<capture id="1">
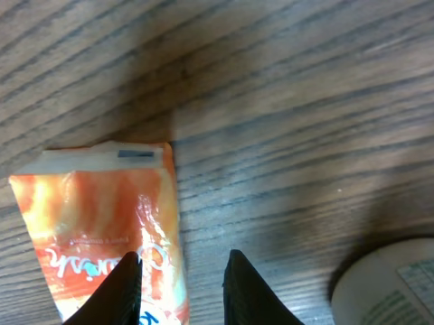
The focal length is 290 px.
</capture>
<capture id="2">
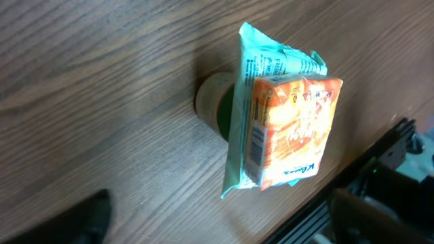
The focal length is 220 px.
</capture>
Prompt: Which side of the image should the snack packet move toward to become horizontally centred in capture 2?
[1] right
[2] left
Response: 2

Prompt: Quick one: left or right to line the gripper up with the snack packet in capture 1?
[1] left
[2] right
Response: 1

